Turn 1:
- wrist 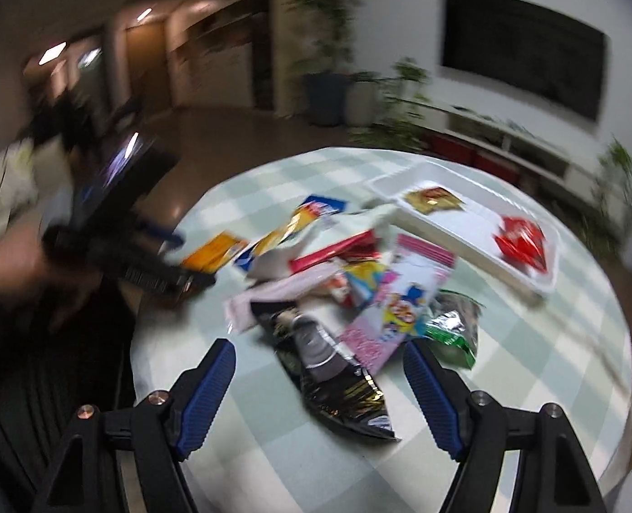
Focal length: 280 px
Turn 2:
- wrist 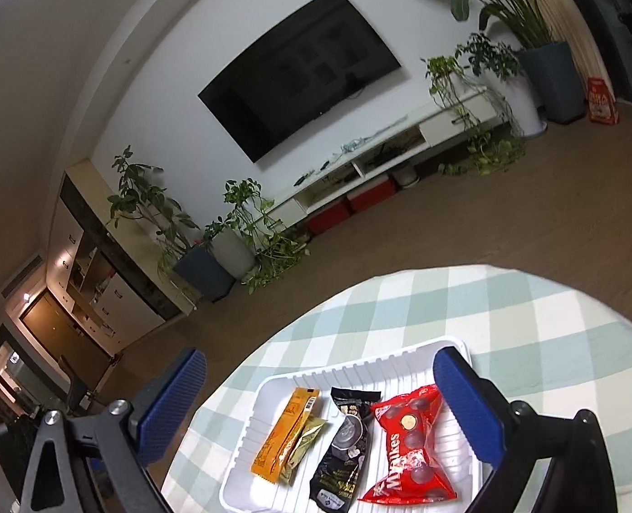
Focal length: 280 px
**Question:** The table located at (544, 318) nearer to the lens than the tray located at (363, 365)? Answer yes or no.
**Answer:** yes

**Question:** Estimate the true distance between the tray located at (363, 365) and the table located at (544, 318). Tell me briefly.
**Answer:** It's about 0.199 m.

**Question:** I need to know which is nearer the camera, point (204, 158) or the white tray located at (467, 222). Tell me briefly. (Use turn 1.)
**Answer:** The white tray located at (467, 222) sits closer.

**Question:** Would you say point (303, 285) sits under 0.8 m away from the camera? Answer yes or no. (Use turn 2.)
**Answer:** no

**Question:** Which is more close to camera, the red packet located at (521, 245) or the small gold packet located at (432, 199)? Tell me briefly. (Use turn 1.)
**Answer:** That would be the red packet.

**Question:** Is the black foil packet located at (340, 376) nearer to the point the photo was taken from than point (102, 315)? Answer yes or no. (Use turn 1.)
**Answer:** yes

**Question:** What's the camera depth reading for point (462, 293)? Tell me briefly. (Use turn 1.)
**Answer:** 0.246 m.

